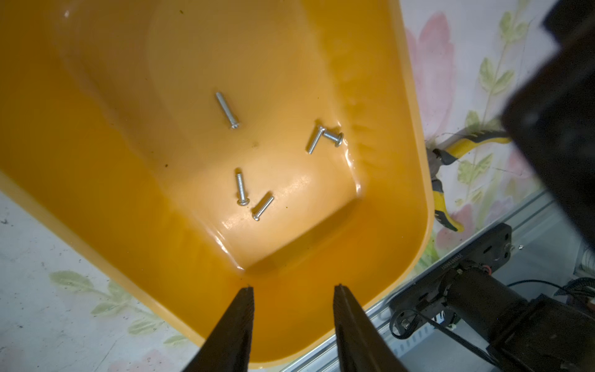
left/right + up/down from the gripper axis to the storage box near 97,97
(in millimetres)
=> Left: 111 mm and up: 75 mm
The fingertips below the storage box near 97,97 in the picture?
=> Yes
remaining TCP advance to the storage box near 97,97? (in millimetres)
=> 63 mm
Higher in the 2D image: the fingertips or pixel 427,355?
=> The fingertips
